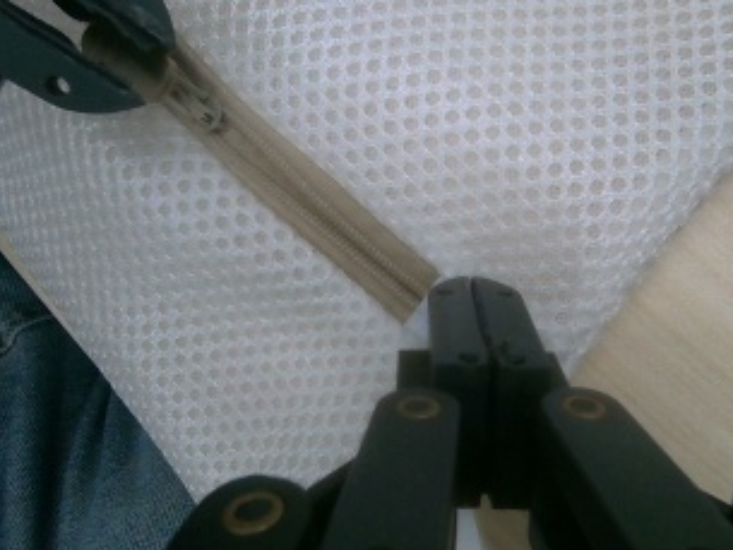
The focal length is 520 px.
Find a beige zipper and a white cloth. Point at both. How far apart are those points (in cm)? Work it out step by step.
Beige zipper: at (390, 258), depth ~ 11.4 cm
White cloth: at (529, 126), depth ~ 11.0 cm
Offset across the image ~ 4.0 cm
Depth offset = 11.4 - 11.0 = 0.4 cm
Straight-line distance = sqrt(offset across the image**2 + depth offset**2) = sqrt(4.0**2 + 0.4**2) = 4.0 cm
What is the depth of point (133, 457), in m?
0.172
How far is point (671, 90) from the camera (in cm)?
10.4
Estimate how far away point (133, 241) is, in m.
0.123
